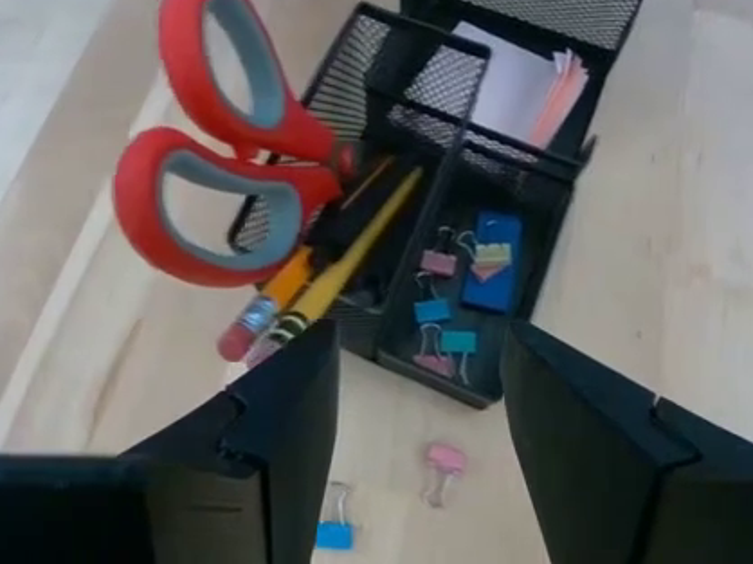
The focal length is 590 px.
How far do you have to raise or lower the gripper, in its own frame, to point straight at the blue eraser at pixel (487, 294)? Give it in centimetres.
Down 5.8 centimetres.
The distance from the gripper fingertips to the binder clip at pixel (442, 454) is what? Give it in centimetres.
16.0 centimetres.
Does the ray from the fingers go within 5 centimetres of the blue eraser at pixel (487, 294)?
No.
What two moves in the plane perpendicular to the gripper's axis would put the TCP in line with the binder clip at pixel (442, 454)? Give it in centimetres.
Right 2.3 centimetres / down 11.5 centimetres.
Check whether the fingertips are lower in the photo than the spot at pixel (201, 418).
No.
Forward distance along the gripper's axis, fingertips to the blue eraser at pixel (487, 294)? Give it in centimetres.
15.0 centimetres.
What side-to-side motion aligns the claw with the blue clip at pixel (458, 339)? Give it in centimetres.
Right 3.2 centimetres.
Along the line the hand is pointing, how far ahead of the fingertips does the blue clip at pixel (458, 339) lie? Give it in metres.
0.141 metres.
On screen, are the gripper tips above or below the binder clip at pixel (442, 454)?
Above.
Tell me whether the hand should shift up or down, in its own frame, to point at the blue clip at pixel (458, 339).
Down.
